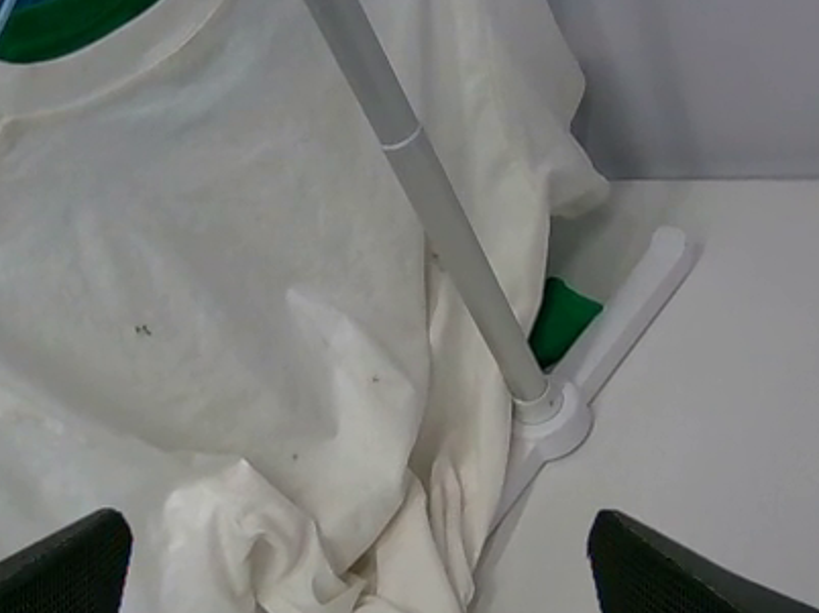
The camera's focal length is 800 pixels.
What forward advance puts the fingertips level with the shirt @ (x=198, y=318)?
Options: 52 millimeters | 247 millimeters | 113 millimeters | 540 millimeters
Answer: 247 millimeters
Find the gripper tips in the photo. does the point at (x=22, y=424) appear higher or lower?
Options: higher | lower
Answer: higher
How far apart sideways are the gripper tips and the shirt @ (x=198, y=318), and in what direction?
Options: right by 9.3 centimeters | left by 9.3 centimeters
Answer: left by 9.3 centimeters
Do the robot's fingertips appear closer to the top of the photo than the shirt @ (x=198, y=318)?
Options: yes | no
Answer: no
